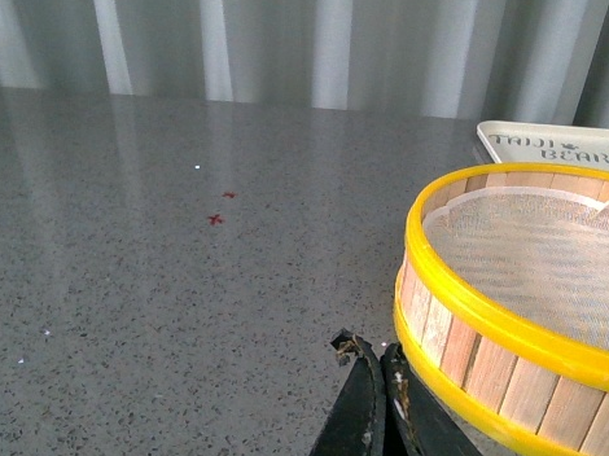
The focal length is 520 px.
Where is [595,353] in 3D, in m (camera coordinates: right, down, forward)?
(0.112, 0.048, 0.192)

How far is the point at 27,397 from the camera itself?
0.25 metres

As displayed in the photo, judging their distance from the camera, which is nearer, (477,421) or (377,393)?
(377,393)

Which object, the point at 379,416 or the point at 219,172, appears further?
the point at 219,172

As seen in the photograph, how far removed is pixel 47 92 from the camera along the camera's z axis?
2.456 ft

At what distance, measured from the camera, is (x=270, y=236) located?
15.69 inches

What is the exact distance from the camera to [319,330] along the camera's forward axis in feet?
0.98

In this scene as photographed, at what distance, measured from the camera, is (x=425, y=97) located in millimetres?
711

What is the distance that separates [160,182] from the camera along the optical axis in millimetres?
484

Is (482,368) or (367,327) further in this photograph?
(367,327)

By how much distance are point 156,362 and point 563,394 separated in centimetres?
19.7

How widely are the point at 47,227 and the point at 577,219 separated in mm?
396

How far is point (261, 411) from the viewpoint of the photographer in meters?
0.24

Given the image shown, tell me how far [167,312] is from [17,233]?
0.16 metres

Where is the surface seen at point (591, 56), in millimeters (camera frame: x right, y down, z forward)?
(364, -217, 653)

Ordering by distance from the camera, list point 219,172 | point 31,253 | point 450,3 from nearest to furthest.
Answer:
1. point 31,253
2. point 219,172
3. point 450,3

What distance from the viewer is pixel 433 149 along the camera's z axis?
60.3cm

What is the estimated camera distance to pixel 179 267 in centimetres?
35.7

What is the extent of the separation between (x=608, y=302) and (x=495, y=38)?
0.47 m

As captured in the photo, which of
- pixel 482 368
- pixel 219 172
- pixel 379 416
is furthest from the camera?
pixel 219 172

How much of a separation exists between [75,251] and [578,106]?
0.68m

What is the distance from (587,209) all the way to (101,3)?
60.3 cm

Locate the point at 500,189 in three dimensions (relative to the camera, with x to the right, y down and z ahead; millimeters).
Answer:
(141, -27, 369)
